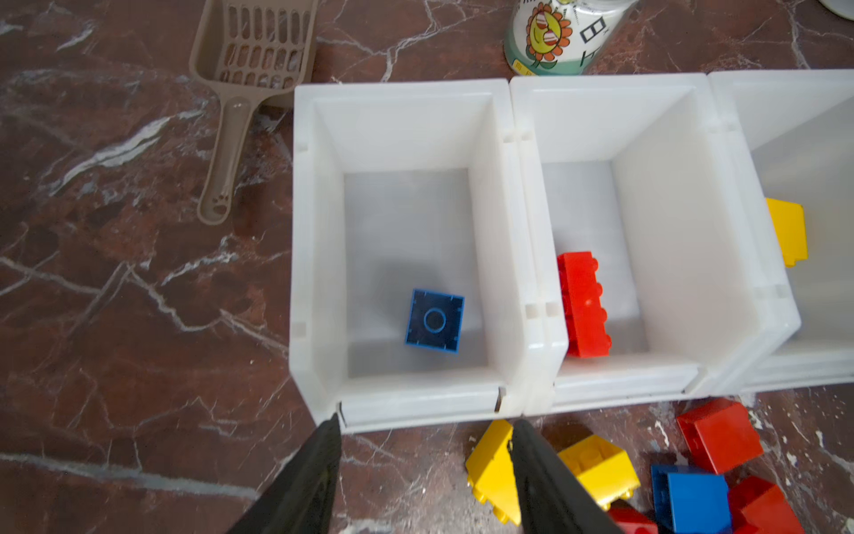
<question>I want to touch the containers at column 517, row 116. How should I move, in my own frame? Use m.</question>
<answer>Right 0.053 metres, up 0.082 metres and forward 0.122 metres.</answer>
